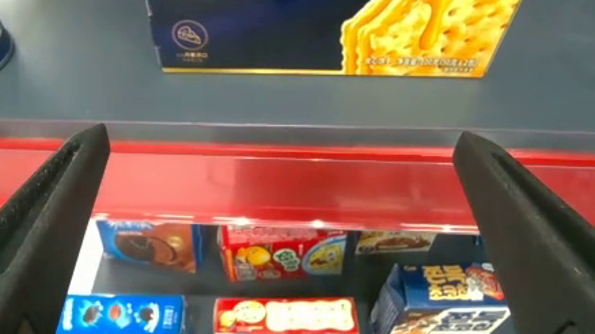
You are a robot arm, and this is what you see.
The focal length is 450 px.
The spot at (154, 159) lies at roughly 7.1 inches from the camera.
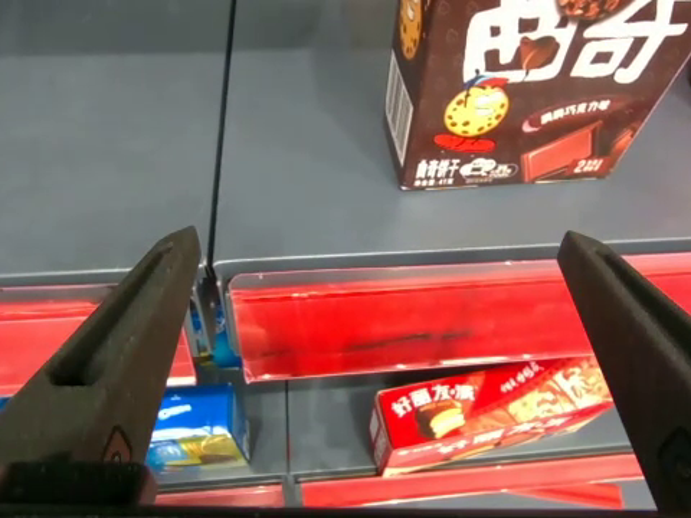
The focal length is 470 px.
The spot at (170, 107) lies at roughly 8.4 inches from the camera.
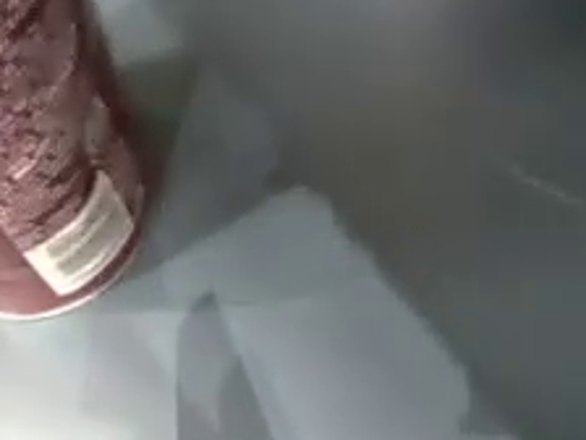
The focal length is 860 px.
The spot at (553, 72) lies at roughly 9.7 inches from the camera.
